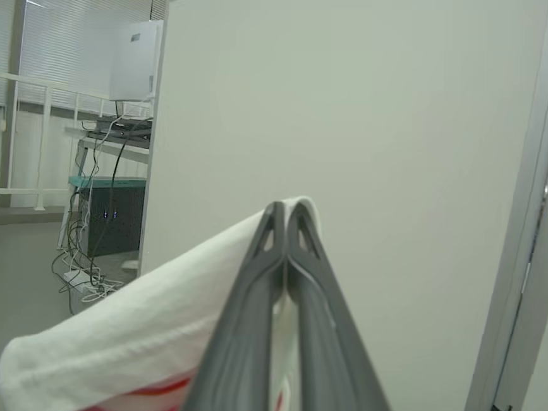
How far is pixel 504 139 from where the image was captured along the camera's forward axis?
0.37 meters

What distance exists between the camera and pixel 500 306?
1.266ft

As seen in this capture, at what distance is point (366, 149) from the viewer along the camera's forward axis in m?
0.48

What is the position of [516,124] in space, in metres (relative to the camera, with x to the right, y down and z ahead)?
(0.301, -0.101, 0.362)

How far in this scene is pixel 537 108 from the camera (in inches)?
13.50

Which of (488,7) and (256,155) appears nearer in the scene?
(488,7)

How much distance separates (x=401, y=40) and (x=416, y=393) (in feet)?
1.76

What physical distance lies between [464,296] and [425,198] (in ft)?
0.47

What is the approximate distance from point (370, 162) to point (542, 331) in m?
0.31

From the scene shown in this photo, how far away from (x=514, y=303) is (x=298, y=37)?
1.758 ft

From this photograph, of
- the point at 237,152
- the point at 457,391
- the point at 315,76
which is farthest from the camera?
the point at 237,152

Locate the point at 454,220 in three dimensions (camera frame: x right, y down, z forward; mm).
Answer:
(250, 21, 416)

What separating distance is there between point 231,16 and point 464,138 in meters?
0.53

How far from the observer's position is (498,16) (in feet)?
1.19

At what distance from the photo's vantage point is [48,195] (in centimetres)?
251.8

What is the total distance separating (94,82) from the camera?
8.082 feet

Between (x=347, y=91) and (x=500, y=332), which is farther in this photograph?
(x=347, y=91)

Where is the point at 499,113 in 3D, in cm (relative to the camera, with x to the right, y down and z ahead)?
(28.6, -11.7, 37.1)

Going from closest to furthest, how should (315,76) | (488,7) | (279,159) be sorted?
1. (488,7)
2. (315,76)
3. (279,159)

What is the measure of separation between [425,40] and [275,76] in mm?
271

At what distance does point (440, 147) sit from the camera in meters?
0.42

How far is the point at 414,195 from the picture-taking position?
447 millimetres

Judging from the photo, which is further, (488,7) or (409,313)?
(409,313)
